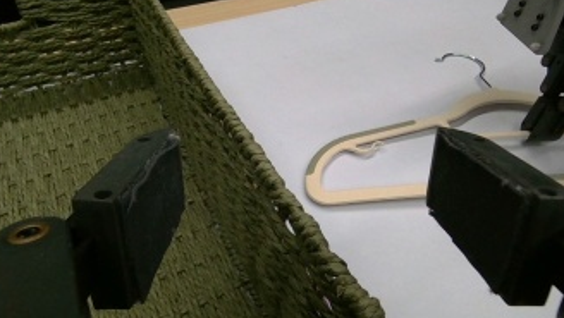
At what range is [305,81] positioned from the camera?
0.388 meters

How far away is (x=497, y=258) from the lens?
7.9 cm

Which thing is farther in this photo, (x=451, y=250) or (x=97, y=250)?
(x=451, y=250)

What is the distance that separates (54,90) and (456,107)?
1.273 feet

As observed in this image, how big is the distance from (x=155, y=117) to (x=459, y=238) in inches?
11.39

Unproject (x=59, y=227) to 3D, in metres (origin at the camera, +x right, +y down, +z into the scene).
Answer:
(-0.041, 0.013, 0.069)

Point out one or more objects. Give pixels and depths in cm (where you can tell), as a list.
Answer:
- basket wall (220, 119): 17.0 cm
- hanger (375, 196)

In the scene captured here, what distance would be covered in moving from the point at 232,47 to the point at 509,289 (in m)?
0.401

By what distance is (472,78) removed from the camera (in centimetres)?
40.6

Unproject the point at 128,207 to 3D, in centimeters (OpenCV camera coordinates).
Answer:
(-3.0, 0.9, 7.3)

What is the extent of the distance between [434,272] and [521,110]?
0.735 ft

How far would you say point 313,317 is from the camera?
0.138 m

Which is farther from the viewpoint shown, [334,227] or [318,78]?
[318,78]

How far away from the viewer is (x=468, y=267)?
0.250m

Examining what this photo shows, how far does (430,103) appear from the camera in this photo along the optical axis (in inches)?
14.60

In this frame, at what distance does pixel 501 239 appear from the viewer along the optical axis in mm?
78

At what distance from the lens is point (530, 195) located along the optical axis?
71 millimetres

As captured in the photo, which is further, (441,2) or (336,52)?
(441,2)
